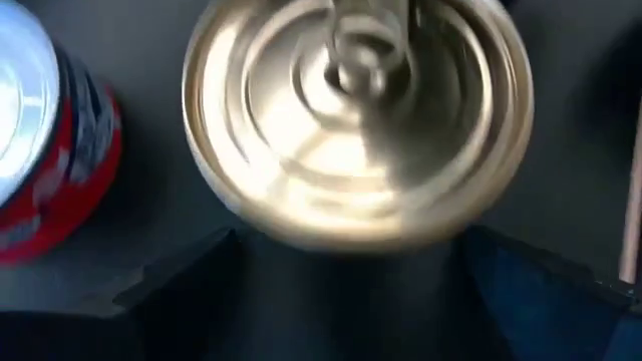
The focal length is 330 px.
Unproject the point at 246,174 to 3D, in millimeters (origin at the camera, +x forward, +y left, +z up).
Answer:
(77, 18, 2)

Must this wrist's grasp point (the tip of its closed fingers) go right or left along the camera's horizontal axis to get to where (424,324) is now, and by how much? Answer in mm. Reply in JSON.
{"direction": "right", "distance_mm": 24}

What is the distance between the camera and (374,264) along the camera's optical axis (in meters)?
0.113

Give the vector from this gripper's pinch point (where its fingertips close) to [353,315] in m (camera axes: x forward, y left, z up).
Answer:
(0.000, 0.000, -0.025)

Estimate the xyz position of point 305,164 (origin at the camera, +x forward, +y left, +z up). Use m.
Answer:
(0.078, 0.004, 0.005)

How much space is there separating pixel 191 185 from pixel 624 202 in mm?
160

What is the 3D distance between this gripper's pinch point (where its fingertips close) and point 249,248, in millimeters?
37

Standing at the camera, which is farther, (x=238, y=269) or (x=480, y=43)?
(x=238, y=269)

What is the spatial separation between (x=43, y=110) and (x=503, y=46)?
0.123 meters

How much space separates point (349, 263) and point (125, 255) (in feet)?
0.265

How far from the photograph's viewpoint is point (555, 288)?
7.1cm

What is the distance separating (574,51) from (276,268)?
146mm

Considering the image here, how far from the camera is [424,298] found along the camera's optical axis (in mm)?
110

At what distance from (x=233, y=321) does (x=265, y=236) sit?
30mm

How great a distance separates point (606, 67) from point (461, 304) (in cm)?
11.1

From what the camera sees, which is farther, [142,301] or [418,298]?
[418,298]

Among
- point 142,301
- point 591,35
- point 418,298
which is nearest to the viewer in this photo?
point 142,301

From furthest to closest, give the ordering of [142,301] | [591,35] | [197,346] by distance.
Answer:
1. [591,35]
2. [197,346]
3. [142,301]

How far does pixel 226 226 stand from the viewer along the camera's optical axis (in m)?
0.118

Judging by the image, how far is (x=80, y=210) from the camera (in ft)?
0.358

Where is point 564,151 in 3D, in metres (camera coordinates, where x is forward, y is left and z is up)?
(0.122, -0.091, 0.012)

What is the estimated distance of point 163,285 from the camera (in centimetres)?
6.6

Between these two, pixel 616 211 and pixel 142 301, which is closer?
pixel 142 301

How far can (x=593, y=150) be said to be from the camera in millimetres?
121

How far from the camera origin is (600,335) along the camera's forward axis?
6.1 centimetres

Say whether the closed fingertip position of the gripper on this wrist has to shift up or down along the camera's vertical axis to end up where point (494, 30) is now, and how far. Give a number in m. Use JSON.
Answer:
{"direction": "up", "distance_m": 0.057}

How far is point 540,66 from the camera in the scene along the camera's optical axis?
0.130 meters
